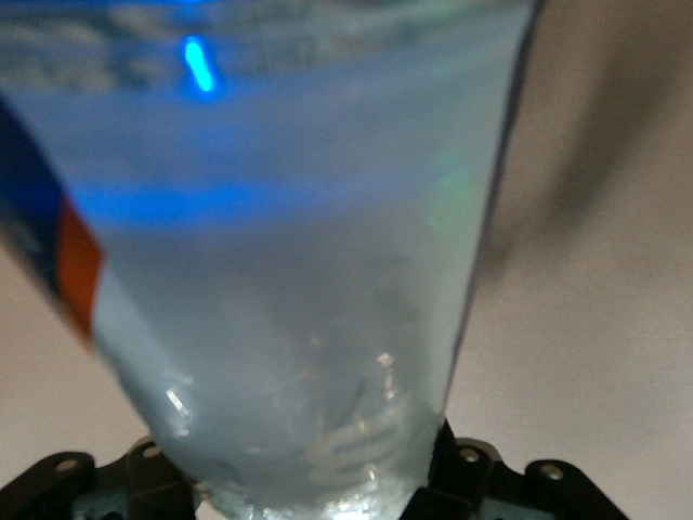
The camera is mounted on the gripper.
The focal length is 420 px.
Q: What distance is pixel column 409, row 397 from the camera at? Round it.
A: It's 14cm away.
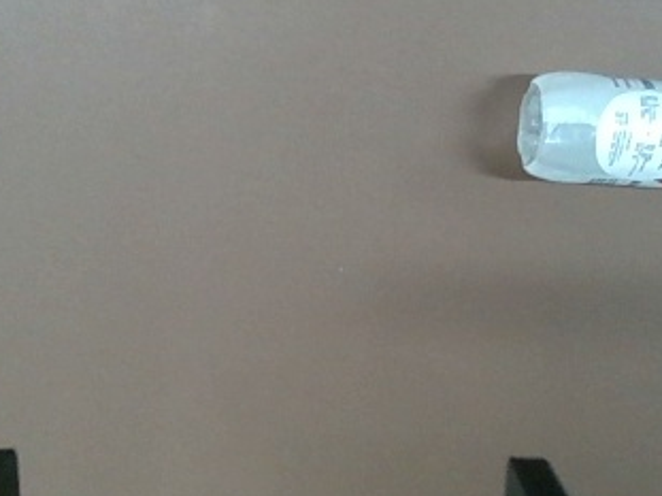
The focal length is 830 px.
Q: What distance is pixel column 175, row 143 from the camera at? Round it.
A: It's 60cm away.
